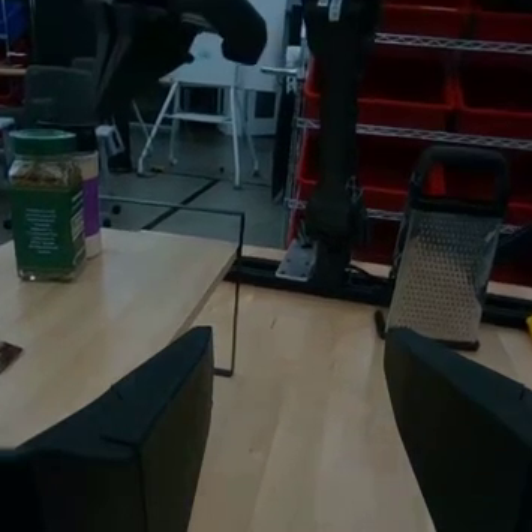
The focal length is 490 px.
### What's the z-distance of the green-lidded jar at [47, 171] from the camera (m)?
0.357 metres

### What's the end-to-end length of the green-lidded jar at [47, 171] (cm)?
11.2 centimetres

